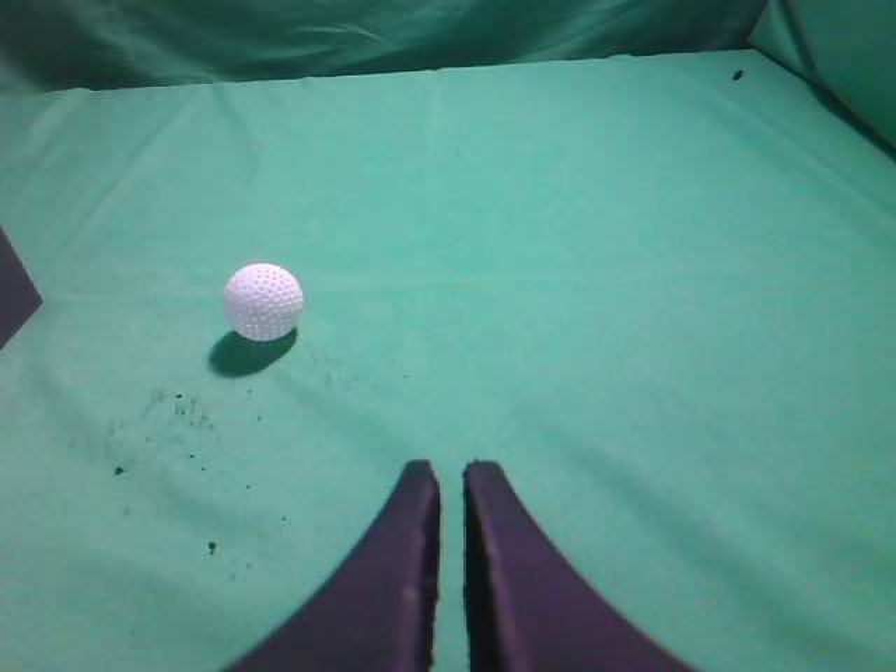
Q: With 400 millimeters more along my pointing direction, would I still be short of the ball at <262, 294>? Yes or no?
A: No
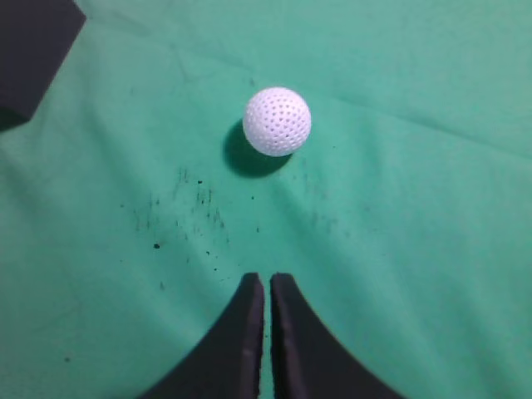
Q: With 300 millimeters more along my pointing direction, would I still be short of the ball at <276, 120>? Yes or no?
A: No
